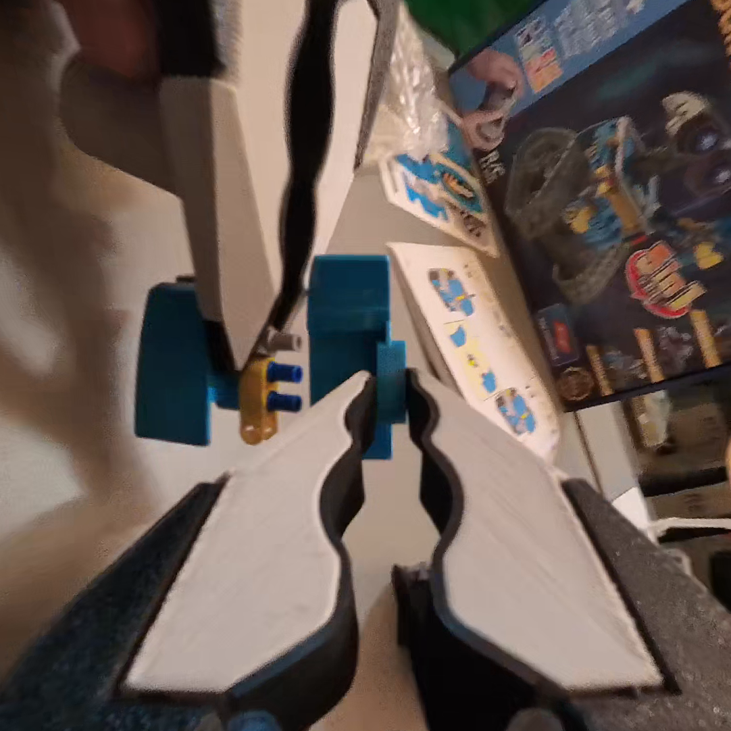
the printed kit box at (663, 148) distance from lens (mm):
418
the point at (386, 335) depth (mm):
151
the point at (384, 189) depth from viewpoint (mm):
348
